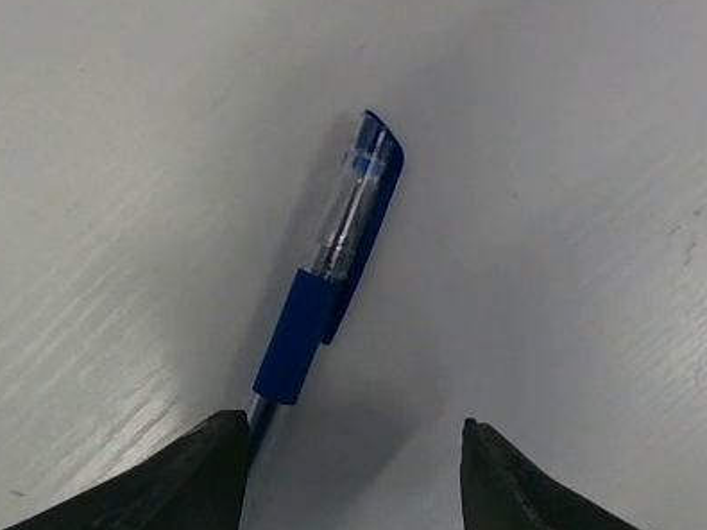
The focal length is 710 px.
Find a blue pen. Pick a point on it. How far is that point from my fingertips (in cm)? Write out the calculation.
Where the fingertips would meet: at (348, 434), depth ≈ 14.9 cm
Blue pen: at (324, 285), depth ≈ 15.4 cm
Forward = object depth − fingertip depth = 15.4 − 14.9 = 0.5 cm
Right of the fingertips ≈ -0.5 cm
Down from the fingertips ≈ -3.2 cm
Distance = √(forward² + right² + down²) = √(0.5² + (-0.5)² + (-3.2)²) = 3.3 cm
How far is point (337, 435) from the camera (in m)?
0.166
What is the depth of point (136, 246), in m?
0.155
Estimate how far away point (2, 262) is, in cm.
15.3
